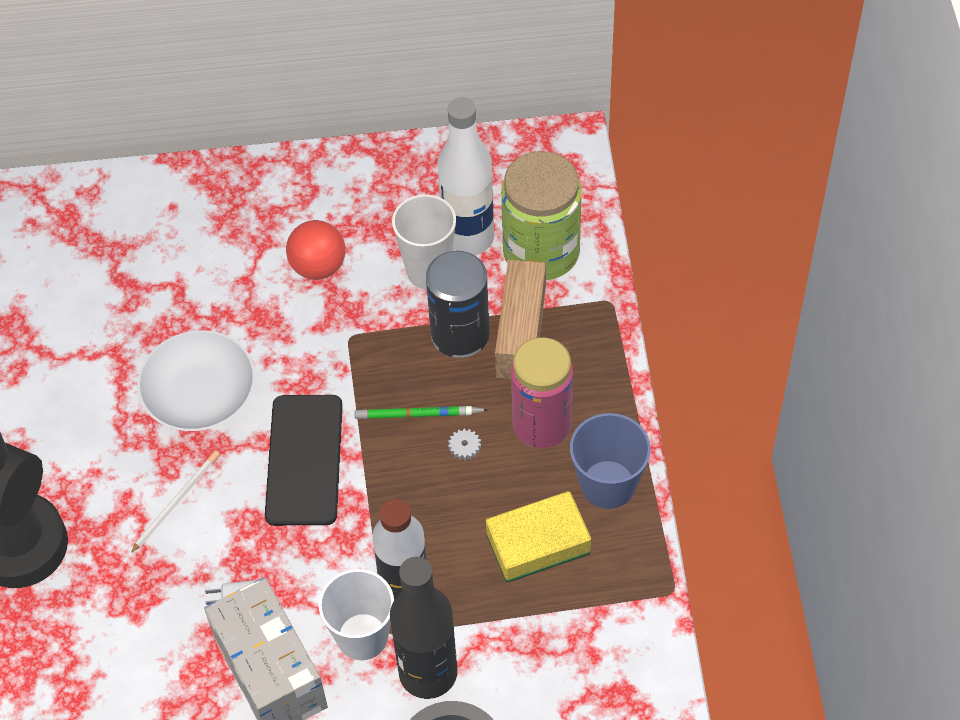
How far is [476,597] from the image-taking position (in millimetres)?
2030

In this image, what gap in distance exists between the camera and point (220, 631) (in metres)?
1.930

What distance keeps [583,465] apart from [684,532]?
1.067 metres

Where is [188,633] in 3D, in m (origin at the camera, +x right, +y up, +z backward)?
(-0.301, -0.282, -2.017)

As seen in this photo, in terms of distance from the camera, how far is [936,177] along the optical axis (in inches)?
80.17

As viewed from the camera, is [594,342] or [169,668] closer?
[169,668]

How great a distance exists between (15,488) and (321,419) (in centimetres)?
36.4

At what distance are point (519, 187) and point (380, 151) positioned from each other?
0.270 meters

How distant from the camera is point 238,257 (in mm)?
2268

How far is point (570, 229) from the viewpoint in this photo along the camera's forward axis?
2171 millimetres

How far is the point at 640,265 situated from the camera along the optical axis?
11.136 feet

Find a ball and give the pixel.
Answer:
(315, 249)

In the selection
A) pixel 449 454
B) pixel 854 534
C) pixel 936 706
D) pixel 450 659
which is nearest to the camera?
pixel 450 659

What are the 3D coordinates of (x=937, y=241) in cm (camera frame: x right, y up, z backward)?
(48.1, 12.5, -205.7)

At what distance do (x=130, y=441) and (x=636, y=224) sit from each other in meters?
1.494

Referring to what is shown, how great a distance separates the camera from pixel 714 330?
3.319 meters

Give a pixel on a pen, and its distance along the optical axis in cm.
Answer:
(417,412), 213.9 cm

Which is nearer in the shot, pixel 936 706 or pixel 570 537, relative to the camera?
pixel 570 537

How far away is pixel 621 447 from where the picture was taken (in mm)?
2083
